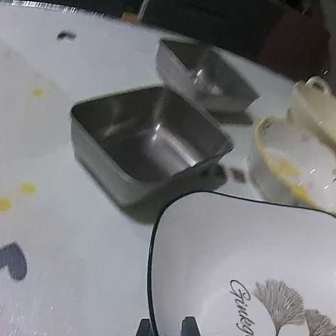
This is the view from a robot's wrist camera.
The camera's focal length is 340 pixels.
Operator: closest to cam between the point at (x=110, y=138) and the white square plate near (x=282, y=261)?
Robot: white square plate near (x=282, y=261)
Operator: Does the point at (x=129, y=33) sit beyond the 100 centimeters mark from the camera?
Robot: Nope.
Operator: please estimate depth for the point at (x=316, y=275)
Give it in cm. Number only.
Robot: 19.2
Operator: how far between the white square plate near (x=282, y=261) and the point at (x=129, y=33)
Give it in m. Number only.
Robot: 0.442
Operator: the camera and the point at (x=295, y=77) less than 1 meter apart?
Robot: Nope.
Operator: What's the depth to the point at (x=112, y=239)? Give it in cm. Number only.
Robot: 24.4
